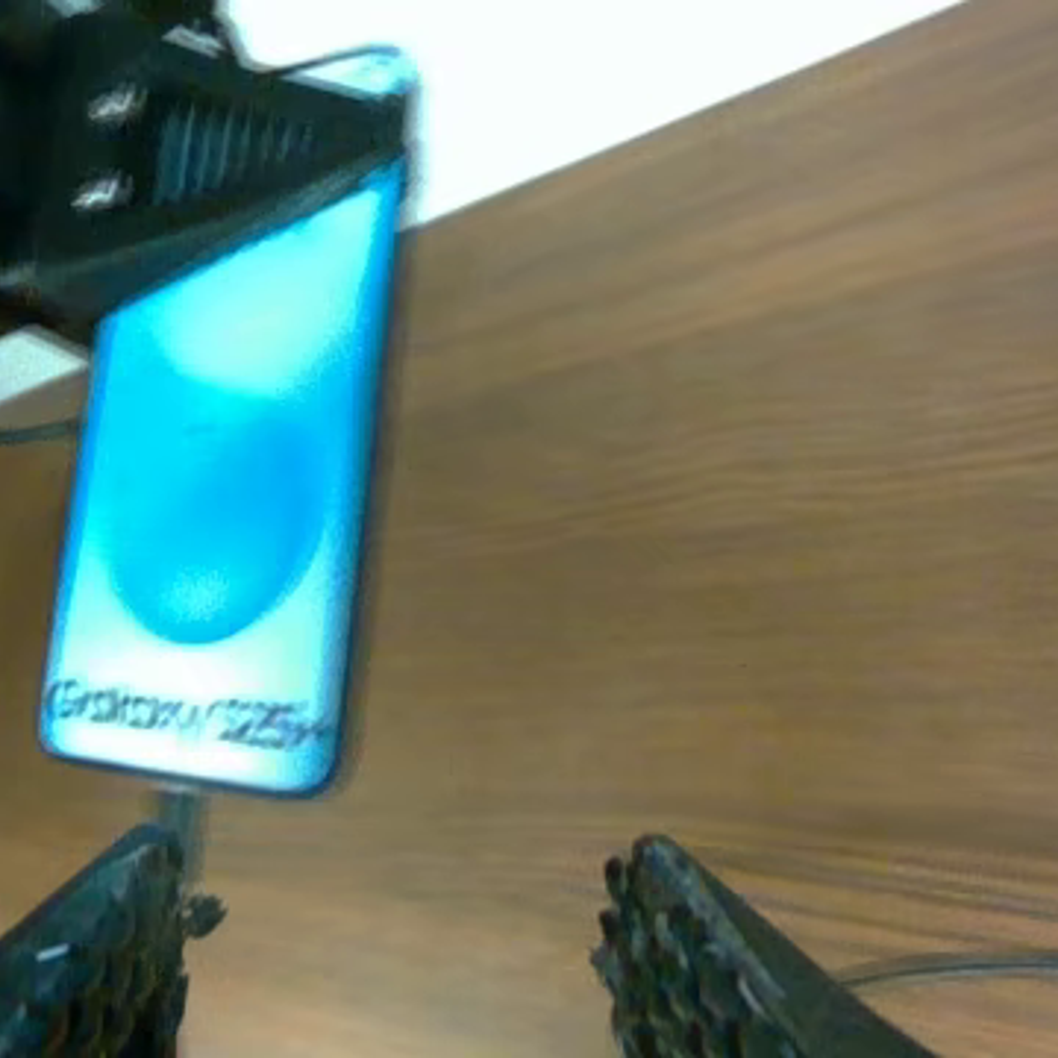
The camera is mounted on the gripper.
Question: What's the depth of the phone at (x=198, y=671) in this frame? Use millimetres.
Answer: 191mm

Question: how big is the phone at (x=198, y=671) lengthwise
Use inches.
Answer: 4.4in

